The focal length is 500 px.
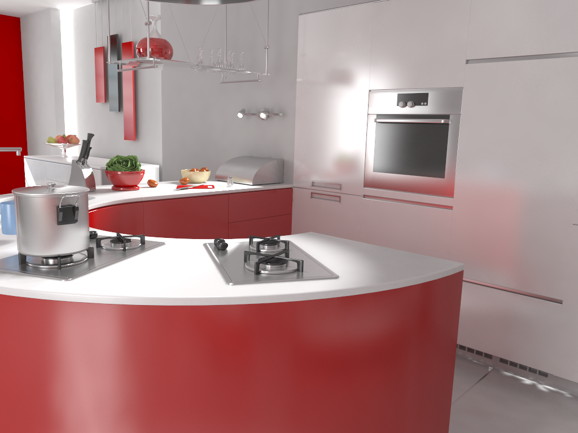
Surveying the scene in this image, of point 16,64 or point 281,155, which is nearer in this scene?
point 281,155

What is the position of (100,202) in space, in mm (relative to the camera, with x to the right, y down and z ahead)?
(-931, -71, 2475)

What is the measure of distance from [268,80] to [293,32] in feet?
1.28

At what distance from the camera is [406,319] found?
1350mm

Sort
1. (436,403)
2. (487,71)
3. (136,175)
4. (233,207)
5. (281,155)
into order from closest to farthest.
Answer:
(436,403), (487,71), (136,175), (233,207), (281,155)

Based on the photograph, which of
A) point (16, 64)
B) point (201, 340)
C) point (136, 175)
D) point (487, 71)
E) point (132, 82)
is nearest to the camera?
point (201, 340)

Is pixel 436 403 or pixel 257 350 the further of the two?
pixel 436 403

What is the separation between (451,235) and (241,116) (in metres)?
1.76

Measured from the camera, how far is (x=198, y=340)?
1.15m

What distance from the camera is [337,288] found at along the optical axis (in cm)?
123

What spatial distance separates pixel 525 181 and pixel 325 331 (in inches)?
68.5

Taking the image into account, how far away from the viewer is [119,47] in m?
5.35

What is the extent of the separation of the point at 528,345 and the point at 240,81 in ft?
7.93

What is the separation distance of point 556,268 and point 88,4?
5532 millimetres

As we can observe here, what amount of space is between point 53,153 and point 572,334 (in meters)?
5.95

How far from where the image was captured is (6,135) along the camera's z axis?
6612 millimetres

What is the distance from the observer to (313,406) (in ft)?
4.12

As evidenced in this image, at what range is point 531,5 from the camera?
94.6 inches

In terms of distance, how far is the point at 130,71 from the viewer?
5.15m

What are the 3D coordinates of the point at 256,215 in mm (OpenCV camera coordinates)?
(-217, -9, 3347)

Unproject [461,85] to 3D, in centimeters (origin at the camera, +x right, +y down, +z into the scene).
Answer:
(92, -70, 267)

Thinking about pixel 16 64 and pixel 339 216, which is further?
pixel 16 64

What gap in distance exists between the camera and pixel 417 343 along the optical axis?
1.40m
